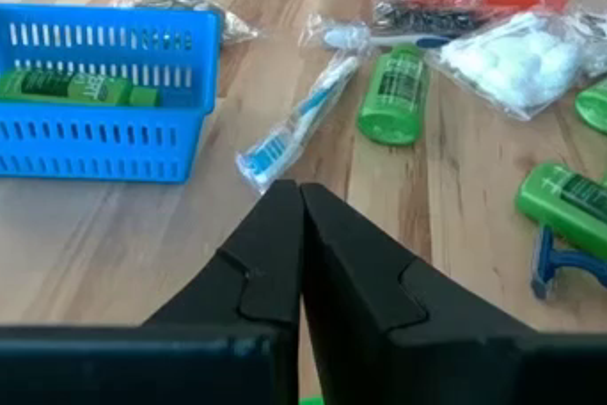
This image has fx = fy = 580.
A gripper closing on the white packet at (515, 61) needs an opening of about 8 cm.
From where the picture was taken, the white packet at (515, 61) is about 40 cm away.
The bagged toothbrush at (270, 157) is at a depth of 32 cm.
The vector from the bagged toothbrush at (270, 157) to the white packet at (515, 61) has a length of 20 cm.
